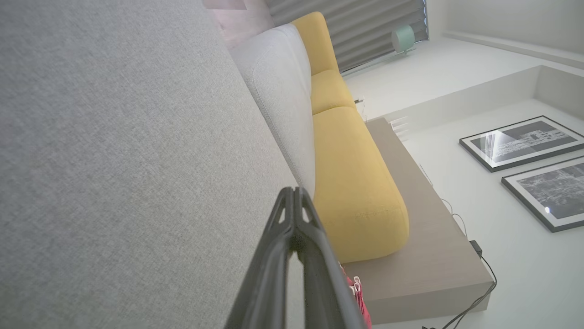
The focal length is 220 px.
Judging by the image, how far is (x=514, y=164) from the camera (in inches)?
50.59

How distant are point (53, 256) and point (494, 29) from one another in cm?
322.5

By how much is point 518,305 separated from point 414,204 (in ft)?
1.69

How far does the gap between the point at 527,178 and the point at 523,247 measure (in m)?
0.47

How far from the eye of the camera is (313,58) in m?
2.32

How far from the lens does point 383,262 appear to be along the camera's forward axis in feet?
2.89

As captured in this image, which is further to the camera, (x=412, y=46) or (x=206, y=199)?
(x=412, y=46)

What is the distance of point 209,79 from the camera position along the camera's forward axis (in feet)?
0.98

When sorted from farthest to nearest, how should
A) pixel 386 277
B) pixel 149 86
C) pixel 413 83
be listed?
pixel 413 83
pixel 386 277
pixel 149 86

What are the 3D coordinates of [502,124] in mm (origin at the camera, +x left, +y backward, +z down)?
(-1559, -1579, -243)

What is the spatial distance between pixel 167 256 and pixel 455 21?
3631 mm

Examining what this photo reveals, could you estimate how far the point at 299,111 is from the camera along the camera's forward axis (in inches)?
34.80

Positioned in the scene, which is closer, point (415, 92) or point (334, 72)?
point (415, 92)

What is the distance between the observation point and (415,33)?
9.256 ft

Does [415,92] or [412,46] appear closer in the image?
[415,92]

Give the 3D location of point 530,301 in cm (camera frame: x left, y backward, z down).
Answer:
(-91.8, -78.1, 55.6)

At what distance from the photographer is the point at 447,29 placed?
277.1 cm

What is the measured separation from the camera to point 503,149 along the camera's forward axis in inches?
55.15

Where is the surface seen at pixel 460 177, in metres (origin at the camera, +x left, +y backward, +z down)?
(-1.056, -1.360, 0.125)

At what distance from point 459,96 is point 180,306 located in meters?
2.13

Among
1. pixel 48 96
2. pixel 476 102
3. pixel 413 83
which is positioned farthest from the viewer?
pixel 413 83

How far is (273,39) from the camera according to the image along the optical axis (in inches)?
41.74

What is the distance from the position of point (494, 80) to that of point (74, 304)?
232.9 centimetres
